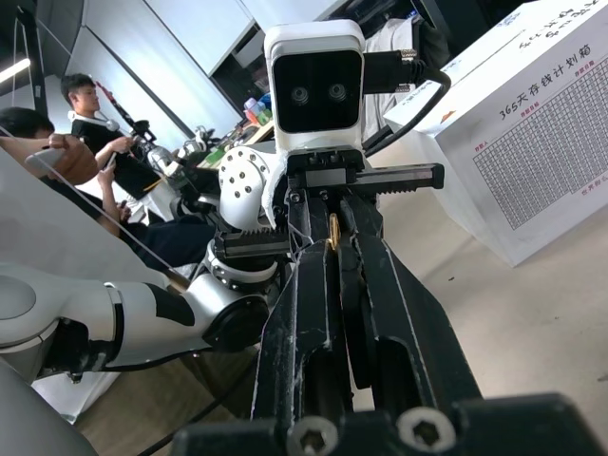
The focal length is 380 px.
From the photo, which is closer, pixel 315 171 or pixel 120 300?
pixel 315 171

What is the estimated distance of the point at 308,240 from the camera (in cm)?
14.0

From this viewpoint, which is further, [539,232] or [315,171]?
[539,232]

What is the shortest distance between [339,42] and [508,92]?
167 mm

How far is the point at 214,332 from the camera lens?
1.163 feet

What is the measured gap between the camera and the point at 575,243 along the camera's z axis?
31.0cm

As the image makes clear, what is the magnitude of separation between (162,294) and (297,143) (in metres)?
0.214

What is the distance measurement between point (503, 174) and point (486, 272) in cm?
9.9

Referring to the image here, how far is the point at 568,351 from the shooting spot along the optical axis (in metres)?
0.249

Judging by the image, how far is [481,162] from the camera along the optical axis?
28.5 centimetres

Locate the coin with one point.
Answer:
[332,228]

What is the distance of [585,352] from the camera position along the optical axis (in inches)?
9.56

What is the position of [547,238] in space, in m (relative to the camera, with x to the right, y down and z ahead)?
(0.206, 0.009, 0.309)

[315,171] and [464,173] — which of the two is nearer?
[315,171]

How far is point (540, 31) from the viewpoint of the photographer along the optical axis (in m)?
0.281

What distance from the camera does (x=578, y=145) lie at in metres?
0.280

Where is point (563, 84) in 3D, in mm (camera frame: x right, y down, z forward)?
(186, -101, 262)

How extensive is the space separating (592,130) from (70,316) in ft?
1.314
